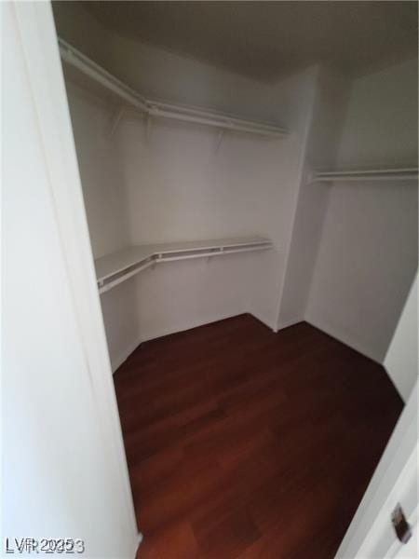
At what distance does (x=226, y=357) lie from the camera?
2184 mm

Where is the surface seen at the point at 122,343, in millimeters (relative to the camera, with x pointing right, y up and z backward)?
(-780, -571, -2010)

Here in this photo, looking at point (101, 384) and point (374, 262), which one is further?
point (374, 262)

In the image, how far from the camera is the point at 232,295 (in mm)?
2766

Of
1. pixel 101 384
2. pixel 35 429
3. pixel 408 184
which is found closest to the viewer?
pixel 35 429

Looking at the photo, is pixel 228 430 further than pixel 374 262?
No

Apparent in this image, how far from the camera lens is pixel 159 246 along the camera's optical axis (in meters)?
2.01

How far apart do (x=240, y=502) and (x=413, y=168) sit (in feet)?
8.05

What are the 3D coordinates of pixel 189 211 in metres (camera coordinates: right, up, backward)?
(-0.19, 0.65, -2.12)

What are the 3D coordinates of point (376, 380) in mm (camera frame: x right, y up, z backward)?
(1480, -895, -1987)

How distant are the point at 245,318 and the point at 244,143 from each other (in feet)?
6.36

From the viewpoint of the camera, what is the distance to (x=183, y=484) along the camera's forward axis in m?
1.22

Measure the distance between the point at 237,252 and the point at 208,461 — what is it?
1750 millimetres

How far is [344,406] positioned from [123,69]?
294cm

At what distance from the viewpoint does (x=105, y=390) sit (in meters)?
0.66

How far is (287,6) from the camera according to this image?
4.09 ft

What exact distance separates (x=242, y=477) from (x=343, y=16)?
271 centimetres

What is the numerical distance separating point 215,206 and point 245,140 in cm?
68

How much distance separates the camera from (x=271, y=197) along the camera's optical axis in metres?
2.41

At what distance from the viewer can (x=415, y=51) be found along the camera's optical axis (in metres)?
1.62

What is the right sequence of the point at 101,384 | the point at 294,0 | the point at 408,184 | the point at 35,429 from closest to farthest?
the point at 35,429
the point at 101,384
the point at 294,0
the point at 408,184

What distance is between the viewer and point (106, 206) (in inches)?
63.1
